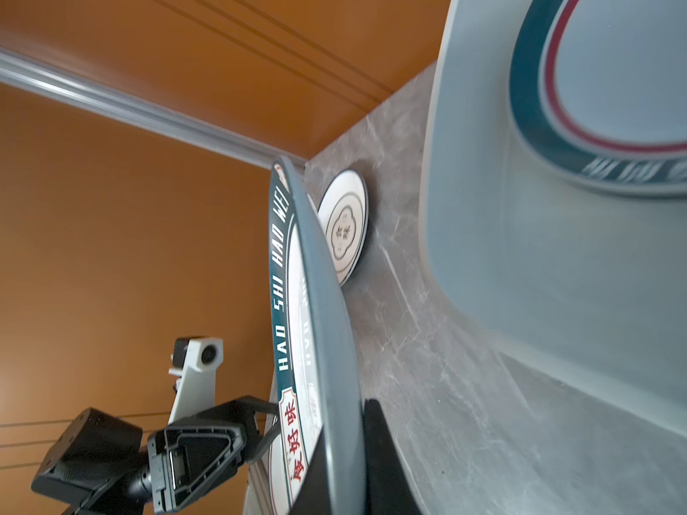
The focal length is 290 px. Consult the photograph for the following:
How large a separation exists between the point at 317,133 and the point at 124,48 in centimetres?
35.2

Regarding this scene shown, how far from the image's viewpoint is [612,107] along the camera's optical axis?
16.9cm

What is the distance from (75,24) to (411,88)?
0.524m

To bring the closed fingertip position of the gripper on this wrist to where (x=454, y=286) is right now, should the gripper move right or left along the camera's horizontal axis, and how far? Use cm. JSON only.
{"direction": "right", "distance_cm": 7.0}

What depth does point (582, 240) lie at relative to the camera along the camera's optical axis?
18.9 cm

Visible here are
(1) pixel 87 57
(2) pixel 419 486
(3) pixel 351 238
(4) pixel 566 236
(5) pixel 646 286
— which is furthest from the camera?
(1) pixel 87 57

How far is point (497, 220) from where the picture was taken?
0.230 metres

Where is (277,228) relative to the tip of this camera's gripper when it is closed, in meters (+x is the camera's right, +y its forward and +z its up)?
(-0.045, 0.095, 0.066)

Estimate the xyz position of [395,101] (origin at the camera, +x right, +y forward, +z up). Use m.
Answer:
(0.080, 0.436, 0.224)

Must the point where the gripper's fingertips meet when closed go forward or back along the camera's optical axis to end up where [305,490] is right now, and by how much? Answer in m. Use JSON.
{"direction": "back", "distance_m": 0.033}

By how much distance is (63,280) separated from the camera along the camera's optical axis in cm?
61.1

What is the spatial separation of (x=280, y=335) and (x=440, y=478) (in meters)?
0.202

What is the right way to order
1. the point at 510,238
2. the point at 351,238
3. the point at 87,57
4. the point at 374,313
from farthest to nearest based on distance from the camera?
the point at 87,57
the point at 351,238
the point at 374,313
the point at 510,238

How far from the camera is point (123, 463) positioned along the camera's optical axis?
1.008 ft

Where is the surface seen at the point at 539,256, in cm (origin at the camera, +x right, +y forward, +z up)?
(14.5, 20.9, 0.1)

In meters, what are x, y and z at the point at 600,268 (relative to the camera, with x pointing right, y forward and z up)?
(0.164, 0.178, -0.006)

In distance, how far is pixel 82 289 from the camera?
2.048 feet

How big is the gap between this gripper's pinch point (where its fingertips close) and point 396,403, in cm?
27.1

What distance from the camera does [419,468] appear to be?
0.957 ft

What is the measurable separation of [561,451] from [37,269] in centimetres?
85.5

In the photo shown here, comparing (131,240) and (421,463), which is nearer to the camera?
(421,463)

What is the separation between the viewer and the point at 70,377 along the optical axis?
61.9 centimetres

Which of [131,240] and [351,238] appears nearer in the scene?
[351,238]

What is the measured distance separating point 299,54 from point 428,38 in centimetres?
18.8

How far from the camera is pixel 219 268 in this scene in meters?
0.744

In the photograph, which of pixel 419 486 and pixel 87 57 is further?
pixel 87 57

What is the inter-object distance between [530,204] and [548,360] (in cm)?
13.7
